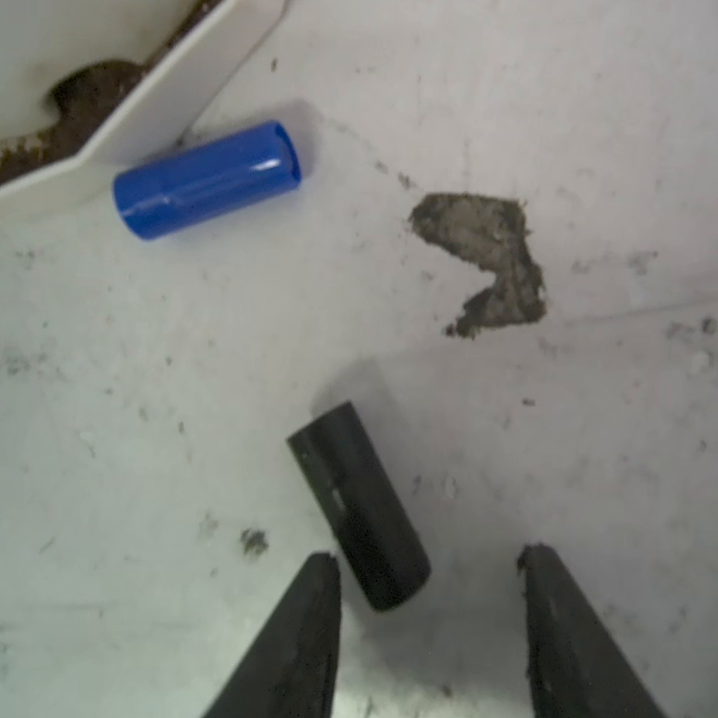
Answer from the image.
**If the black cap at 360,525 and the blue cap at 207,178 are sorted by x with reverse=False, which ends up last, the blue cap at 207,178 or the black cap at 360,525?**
the black cap

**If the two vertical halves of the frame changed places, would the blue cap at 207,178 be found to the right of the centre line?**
yes

